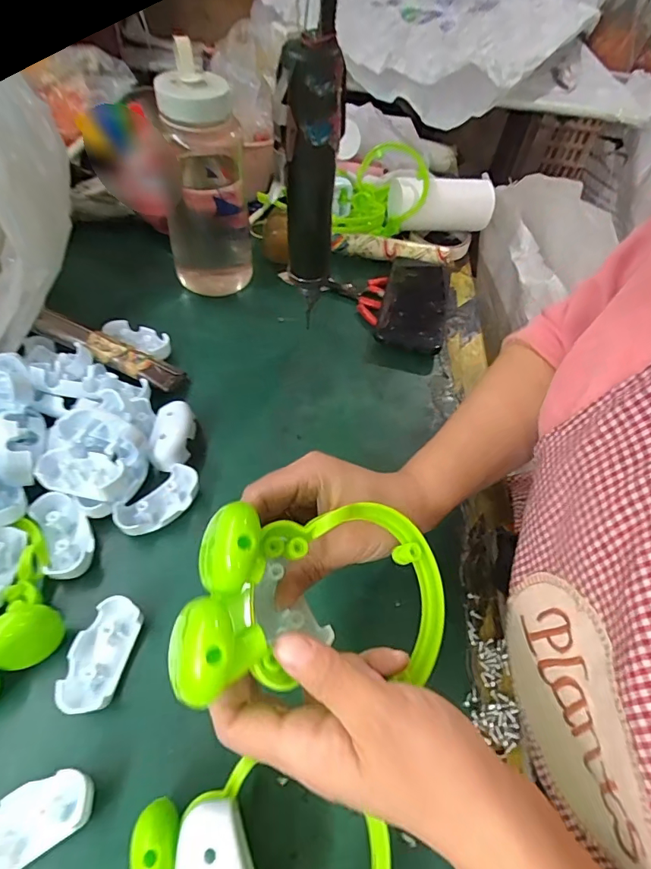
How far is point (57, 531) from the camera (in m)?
0.33
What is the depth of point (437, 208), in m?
0.61
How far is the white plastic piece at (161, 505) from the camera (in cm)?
36.4
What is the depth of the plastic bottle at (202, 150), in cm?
47.2
